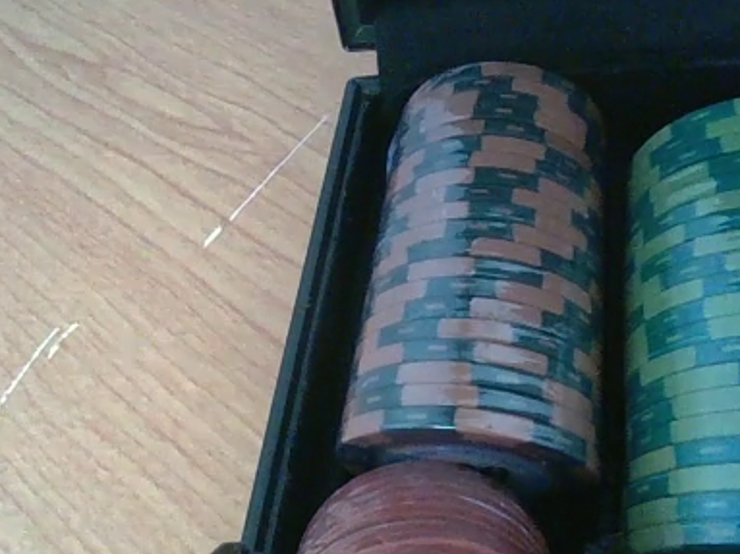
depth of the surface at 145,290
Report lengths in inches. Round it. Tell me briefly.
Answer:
The surface at 145,290 sits about 7 in away.
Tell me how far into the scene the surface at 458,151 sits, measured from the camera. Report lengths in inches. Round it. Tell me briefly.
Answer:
Maybe 5 in.
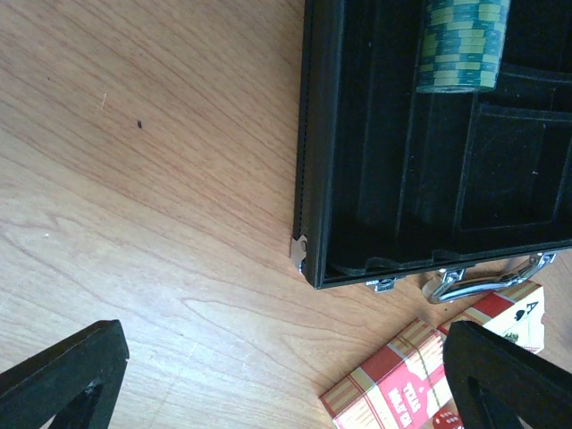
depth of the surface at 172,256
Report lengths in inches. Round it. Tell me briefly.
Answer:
The surface at 172,256 sits about 7 in away.
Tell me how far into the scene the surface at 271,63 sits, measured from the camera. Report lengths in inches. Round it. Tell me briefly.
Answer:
Maybe 6 in.
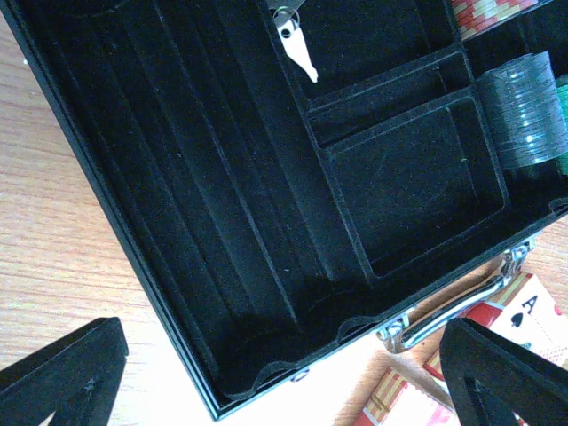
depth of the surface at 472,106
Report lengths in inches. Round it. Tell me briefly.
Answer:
The surface at 472,106 sits about 8 in away.
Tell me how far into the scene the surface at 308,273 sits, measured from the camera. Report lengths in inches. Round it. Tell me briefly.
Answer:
Maybe 7 in.
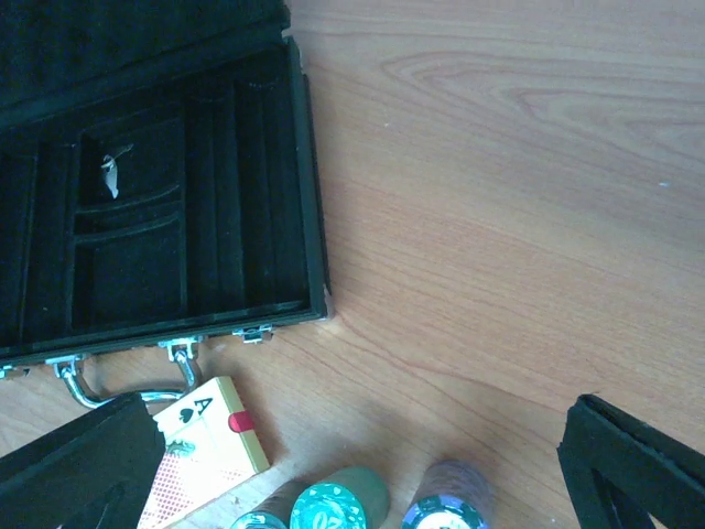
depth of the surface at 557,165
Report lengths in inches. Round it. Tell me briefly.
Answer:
The surface at 557,165 sits about 11 in away.
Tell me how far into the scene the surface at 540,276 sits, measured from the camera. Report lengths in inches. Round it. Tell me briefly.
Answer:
Maybe 10 in.
